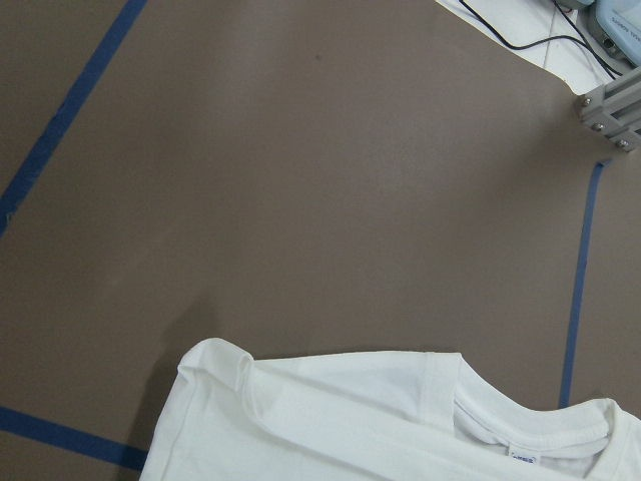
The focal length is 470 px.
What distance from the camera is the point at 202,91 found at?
0.301m

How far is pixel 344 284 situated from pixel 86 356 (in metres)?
0.156

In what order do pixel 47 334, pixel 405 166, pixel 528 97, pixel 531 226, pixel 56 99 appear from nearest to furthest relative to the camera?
pixel 47 334 → pixel 56 99 → pixel 405 166 → pixel 531 226 → pixel 528 97

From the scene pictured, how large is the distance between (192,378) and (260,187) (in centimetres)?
12.3

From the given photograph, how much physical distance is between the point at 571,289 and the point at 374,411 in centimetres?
20.8

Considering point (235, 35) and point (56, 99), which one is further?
point (235, 35)

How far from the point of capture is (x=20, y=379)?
230mm

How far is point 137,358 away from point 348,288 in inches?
5.29

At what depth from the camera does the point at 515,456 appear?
32.6 cm

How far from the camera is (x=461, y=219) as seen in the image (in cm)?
35.9

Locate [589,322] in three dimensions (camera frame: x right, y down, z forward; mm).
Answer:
(222, 65, 386)

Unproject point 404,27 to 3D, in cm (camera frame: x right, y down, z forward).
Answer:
(6.8, -17.7, 38.1)

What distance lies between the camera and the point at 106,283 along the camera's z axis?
0.836 feet

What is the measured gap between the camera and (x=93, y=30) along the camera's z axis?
283mm

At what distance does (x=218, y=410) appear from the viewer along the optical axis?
26.2 cm

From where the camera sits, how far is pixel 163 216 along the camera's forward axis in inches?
10.80

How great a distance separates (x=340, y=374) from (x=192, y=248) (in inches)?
4.73

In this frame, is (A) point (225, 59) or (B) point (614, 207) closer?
(A) point (225, 59)

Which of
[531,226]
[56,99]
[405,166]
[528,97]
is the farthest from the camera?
[528,97]

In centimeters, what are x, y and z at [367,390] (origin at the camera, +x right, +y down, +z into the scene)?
(2.9, 9.4, 29.8)

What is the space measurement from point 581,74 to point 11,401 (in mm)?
715

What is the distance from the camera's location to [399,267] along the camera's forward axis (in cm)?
32.8

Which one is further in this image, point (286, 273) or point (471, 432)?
point (471, 432)
